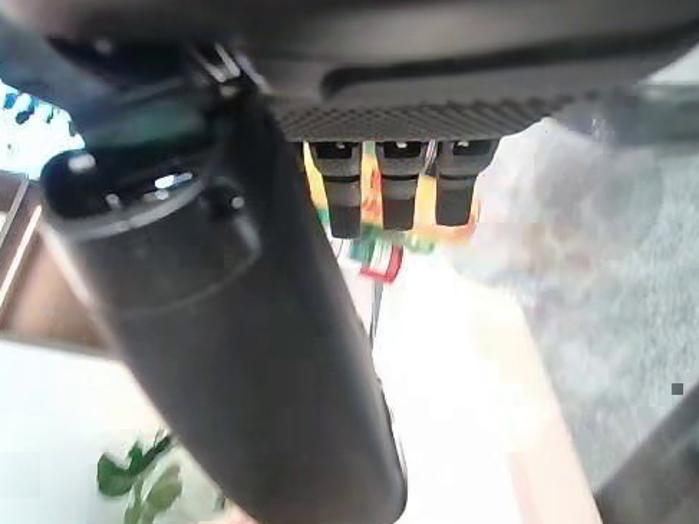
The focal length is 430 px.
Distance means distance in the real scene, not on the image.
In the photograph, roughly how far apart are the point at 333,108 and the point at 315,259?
0.081 feet

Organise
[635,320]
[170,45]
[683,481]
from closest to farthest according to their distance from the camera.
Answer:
1. [170,45]
2. [683,481]
3. [635,320]

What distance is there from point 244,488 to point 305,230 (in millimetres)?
60

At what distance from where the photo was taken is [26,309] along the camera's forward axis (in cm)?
137.7

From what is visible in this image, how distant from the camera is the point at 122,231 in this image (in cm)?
5.6

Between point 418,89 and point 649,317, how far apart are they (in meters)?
0.69

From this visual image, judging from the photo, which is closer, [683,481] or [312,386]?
[312,386]

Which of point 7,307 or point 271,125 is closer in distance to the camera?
point 271,125

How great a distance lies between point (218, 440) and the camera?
0.275ft

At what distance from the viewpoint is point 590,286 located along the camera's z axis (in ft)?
2.33

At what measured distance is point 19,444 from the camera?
4.076 ft

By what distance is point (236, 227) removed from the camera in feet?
0.20

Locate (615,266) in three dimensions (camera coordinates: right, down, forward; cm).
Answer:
(41.9, 0.6, 68.0)

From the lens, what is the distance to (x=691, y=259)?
0.57 metres

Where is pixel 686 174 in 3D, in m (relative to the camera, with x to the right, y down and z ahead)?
(0.488, -0.127, 0.620)

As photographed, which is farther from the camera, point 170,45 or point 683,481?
point 683,481

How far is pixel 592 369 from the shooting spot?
659 mm

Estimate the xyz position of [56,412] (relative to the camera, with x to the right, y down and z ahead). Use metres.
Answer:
(-0.852, 0.438, 1.300)

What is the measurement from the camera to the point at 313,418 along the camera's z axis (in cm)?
8.7

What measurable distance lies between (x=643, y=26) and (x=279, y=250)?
0.172ft

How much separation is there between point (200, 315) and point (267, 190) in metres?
0.02

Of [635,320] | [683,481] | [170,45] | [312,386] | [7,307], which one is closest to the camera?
[170,45]

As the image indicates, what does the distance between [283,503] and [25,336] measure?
1589 millimetres
